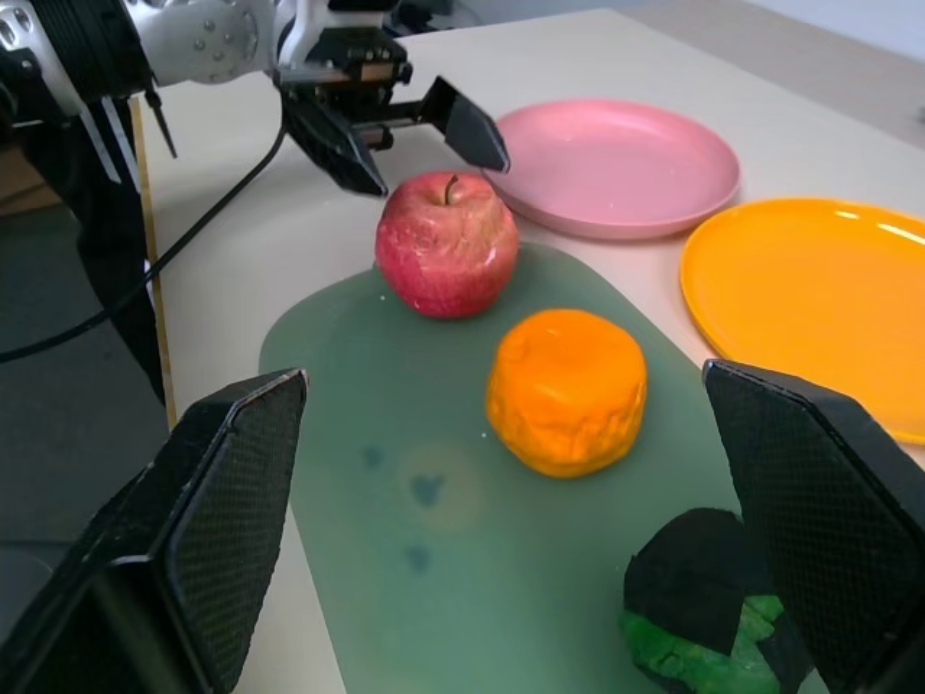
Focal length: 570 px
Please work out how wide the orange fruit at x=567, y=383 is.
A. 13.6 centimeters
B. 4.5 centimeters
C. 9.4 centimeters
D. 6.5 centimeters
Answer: D
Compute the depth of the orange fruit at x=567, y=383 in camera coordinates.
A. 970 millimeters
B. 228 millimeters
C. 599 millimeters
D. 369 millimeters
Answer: B
